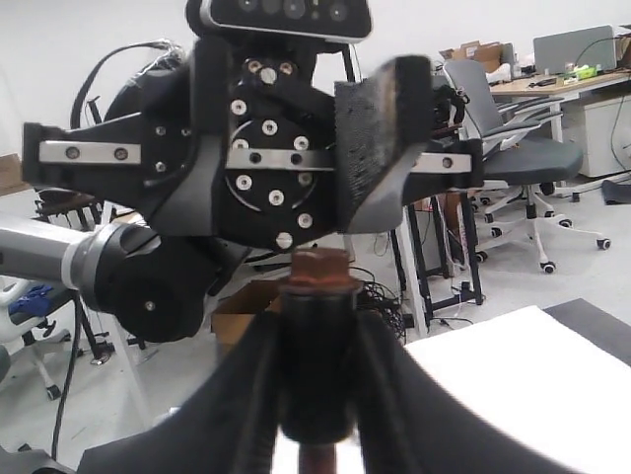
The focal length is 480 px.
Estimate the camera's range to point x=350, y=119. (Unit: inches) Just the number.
6.8
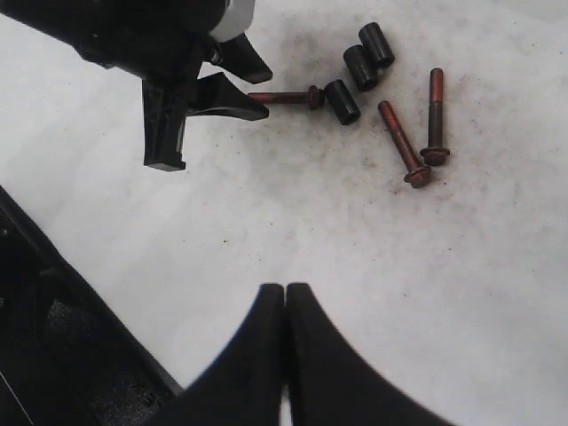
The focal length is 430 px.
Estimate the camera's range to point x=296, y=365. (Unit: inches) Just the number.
3.2
